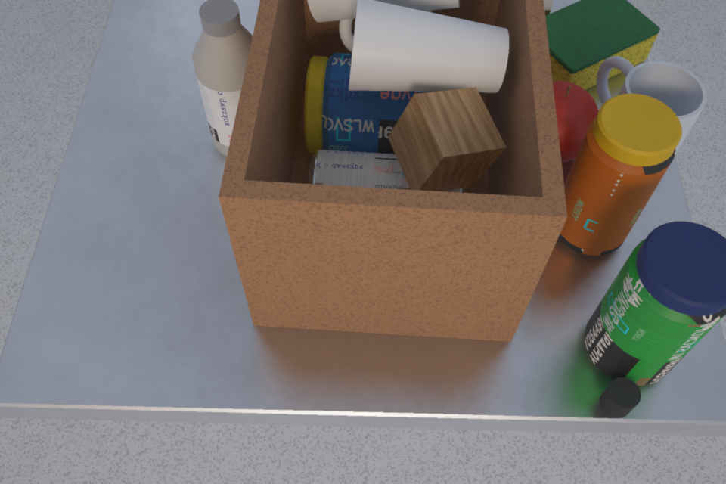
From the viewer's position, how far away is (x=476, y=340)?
54.7cm

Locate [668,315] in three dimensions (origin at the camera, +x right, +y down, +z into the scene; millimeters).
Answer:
(189, 45, 438)

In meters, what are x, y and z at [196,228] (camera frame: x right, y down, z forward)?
(-0.141, -0.011, 0.599)

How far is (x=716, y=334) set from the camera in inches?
21.74

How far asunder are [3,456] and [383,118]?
100.0 centimetres

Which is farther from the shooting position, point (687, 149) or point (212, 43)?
point (687, 149)

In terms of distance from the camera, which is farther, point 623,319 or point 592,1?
point 592,1

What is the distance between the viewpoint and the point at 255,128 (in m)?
0.443

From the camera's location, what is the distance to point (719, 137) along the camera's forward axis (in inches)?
62.87

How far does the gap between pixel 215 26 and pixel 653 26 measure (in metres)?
0.420

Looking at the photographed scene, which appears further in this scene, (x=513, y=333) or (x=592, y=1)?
(x=592, y=1)

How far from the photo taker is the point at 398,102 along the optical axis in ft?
1.856

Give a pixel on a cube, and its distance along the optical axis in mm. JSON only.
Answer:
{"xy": [445, 140], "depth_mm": 485}

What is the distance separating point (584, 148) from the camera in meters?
0.515

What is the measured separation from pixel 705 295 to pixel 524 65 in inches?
7.58

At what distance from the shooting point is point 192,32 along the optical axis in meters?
0.728

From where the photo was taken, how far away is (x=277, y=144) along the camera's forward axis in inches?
20.98

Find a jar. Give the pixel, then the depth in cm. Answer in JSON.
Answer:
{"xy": [659, 303], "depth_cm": 43.9}

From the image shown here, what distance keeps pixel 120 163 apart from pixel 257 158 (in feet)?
0.774
